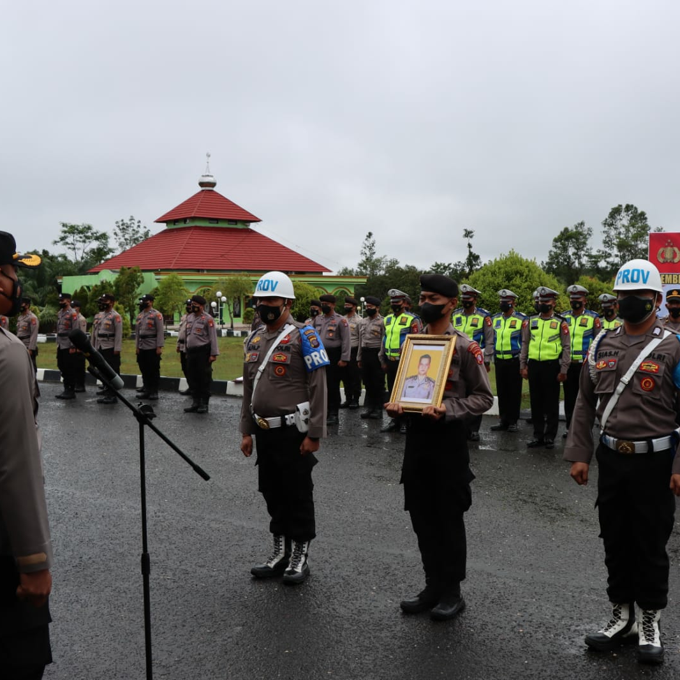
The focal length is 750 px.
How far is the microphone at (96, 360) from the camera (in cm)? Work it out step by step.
Opposite edges: (71, 330), (119, 390)
Real span across the view ≈ 33.7 cm
Span in pixels = √((119 - 71)² + (390 - 330)²) = 77 px
Depth = focal length × real span / span in pixels = 750 × 33.7 / 77 = 328.2 cm
